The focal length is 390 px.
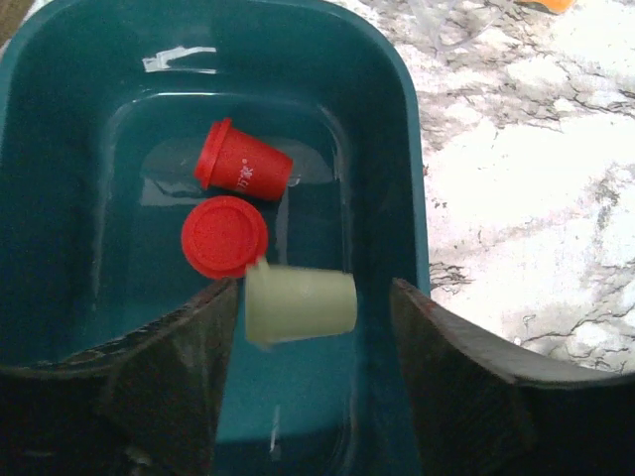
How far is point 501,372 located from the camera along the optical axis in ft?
0.208

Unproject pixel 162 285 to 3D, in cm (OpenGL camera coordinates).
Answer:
(-7.9, -2.3, -19.8)

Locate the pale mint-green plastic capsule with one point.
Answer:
(300, 302)

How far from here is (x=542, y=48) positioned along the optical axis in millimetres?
258

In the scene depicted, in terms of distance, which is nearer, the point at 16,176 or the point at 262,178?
the point at 16,176

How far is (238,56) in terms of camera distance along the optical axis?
0.628 ft

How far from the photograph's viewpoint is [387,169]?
7.03 inches

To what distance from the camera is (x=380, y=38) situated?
6.59 inches

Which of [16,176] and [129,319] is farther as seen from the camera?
[129,319]

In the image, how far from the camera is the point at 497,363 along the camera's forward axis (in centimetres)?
7.1

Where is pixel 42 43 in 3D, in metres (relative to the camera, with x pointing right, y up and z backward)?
(-0.108, 0.077, -0.151)

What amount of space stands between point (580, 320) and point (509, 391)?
220 millimetres

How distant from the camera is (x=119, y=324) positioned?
0.192 m

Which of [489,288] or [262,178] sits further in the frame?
[489,288]

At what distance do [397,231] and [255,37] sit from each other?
11.2 cm

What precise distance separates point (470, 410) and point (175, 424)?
0.210ft

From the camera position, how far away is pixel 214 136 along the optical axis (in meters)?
0.180
